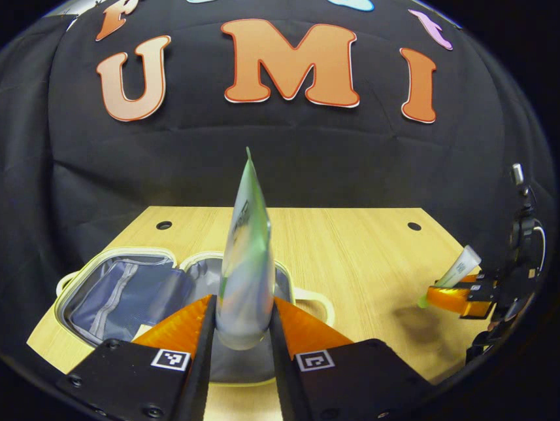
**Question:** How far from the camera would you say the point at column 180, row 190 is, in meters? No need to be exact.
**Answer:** 0.66 m

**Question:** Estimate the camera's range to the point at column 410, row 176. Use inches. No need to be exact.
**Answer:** 26 in

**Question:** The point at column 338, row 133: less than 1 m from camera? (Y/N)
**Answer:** Y

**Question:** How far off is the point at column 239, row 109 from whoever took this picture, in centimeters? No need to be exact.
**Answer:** 50 cm

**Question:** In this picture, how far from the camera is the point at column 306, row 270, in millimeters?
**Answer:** 486 mm

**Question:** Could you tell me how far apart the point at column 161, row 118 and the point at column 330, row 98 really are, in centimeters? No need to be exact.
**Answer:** 49 cm

